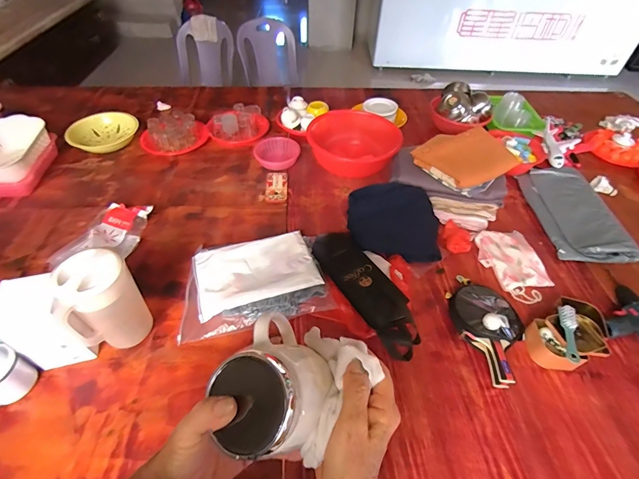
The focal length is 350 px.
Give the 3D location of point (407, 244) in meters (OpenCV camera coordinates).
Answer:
(0.257, 0.014, 1.012)

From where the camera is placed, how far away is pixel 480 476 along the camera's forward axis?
0.678m

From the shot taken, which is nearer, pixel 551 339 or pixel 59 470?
pixel 59 470

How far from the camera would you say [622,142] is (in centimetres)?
140.1

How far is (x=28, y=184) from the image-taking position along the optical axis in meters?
1.172

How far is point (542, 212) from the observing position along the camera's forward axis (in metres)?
1.185

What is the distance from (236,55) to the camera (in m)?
2.207

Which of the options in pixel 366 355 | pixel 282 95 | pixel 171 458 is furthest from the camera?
pixel 282 95

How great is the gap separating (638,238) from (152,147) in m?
1.746

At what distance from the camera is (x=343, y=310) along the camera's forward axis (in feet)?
2.792

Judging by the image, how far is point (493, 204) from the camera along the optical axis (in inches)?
42.37

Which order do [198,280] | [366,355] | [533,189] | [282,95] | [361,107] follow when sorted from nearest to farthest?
[366,355]
[198,280]
[533,189]
[361,107]
[282,95]

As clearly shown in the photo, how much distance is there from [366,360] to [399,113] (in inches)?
55.98

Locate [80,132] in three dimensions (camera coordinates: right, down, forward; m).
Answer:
(-0.964, -0.430, 1.402)

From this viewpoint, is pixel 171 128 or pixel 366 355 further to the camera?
pixel 171 128

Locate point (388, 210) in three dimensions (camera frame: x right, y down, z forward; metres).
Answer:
(0.202, -0.086, 1.020)

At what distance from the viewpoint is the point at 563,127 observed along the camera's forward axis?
1479mm

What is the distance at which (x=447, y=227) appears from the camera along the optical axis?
43.06 inches

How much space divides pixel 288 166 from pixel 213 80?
140.5 centimetres

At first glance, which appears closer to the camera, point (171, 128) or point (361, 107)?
point (171, 128)

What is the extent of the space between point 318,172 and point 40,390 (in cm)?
98.5

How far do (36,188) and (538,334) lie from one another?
5.251 feet

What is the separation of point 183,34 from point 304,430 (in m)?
2.440
